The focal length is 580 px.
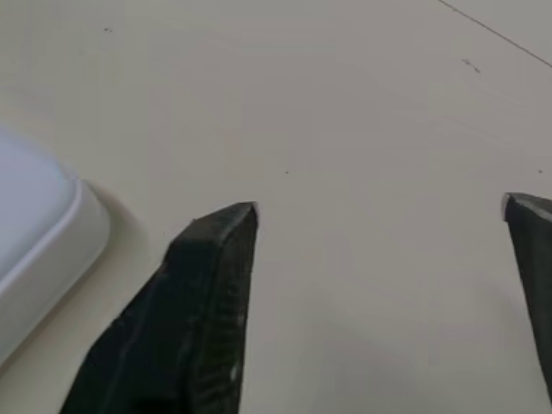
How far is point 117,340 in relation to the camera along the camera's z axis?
68 millimetres

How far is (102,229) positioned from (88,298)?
0.020m

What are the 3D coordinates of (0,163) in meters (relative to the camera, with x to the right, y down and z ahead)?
(-0.077, -0.012, 0.167)

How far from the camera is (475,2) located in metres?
0.241

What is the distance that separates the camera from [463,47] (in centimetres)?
22.4

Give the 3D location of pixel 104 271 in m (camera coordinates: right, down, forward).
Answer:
(-0.052, 0.019, 0.181)

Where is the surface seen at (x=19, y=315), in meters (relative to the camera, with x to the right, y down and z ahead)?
(-0.067, 0.028, 0.161)

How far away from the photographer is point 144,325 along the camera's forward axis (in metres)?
0.067

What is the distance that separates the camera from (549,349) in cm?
8.0

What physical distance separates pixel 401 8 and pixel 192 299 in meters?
0.211

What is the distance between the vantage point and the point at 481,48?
0.222 meters

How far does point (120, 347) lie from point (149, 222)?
0.409 feet

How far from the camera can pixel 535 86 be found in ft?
0.680

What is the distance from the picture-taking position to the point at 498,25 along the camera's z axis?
23.0 centimetres

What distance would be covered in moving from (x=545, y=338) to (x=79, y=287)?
13.8 cm

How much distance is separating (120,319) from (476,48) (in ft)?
0.649

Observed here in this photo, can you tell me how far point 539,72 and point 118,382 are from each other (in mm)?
202

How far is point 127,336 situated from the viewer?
0.222 feet
